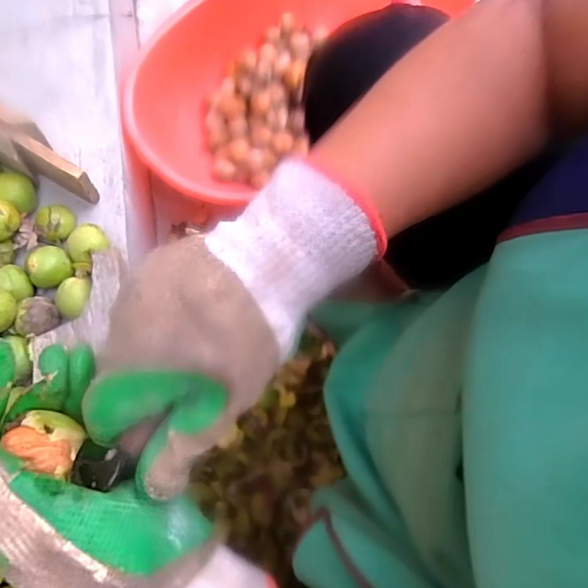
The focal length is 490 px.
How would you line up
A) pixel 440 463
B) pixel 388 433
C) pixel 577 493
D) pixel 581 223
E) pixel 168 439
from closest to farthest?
pixel 577 493
pixel 581 223
pixel 168 439
pixel 440 463
pixel 388 433

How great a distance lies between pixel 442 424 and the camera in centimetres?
32.5

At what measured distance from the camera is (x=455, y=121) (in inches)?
9.90

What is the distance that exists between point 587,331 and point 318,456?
51.5 cm

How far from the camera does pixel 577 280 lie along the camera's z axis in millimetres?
189

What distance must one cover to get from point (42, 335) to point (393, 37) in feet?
1.29

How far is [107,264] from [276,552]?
0.39 m

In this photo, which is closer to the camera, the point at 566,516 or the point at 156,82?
the point at 566,516

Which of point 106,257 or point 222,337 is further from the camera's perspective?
point 106,257

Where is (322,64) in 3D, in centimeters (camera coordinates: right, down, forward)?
(1.8, -16.7, 35.4)

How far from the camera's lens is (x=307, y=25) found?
78.5 cm

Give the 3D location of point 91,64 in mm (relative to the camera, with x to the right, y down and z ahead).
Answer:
(-265, -298, 597)

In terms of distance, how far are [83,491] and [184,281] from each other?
101 mm

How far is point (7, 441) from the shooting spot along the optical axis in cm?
21.3

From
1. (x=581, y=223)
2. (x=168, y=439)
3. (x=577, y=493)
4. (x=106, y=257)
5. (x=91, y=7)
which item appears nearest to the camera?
(x=577, y=493)

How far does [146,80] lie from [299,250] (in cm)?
55.0

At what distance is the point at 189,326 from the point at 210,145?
0.61 meters

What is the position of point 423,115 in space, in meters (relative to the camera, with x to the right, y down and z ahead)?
(0.063, -0.090, 0.253)

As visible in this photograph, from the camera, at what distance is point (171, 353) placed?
0.20 m

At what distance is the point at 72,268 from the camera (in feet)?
1.60

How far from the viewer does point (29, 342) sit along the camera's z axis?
0.45m

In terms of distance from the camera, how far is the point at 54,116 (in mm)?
572

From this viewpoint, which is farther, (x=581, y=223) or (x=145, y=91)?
(x=145, y=91)
